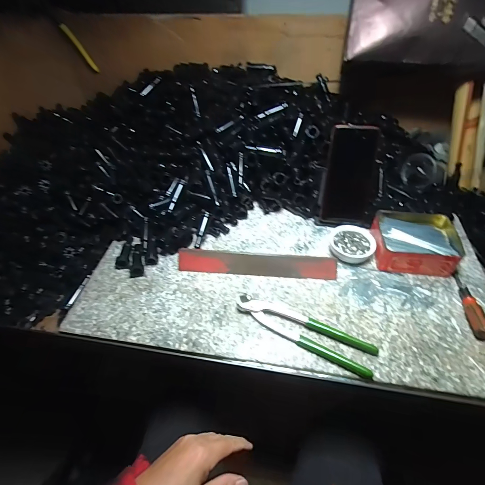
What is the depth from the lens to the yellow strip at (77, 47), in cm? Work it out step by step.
Edge pixels: (60, 23), (99, 72)
Real size across the view ≈ 14.8 cm
Apparent size = √((99 − 60)² + (72 − 23)²) = 63 px
Focal length ≈ 310 px
Depth = focal length × real size / apparent size = 310 × 14.8 / 63 = 72.8 cm
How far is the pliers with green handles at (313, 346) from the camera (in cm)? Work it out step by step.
Edge pixels: (239, 295), (376, 355)
Real size across the view ≈ 21.0 cm
Apparent size = √((376 − 239)² + (355 − 295)²) = 150 px
Depth = focal length × real size / apparent size = 310 × 21.0 / 150 = 43.4 cm
